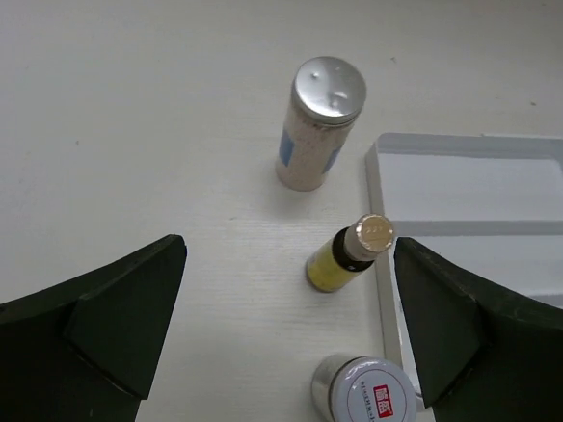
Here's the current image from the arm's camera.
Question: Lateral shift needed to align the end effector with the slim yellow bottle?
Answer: Right: 4.1 cm

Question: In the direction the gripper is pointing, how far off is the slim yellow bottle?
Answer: 6.1 cm

